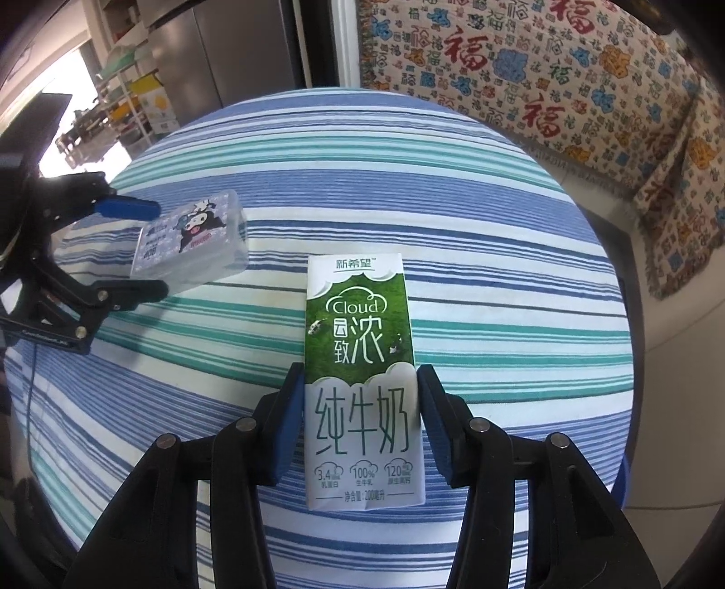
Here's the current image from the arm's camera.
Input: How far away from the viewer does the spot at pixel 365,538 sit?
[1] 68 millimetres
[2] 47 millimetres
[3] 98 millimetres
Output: [3]
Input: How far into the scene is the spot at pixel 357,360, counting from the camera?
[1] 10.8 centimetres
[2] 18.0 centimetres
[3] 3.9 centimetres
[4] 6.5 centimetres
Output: [1]
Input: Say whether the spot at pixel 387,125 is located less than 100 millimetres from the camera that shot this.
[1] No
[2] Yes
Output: [1]
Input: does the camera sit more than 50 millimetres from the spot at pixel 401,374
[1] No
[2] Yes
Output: [2]
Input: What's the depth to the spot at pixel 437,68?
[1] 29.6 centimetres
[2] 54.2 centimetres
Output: [2]
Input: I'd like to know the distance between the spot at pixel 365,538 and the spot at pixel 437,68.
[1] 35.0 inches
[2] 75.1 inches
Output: [1]
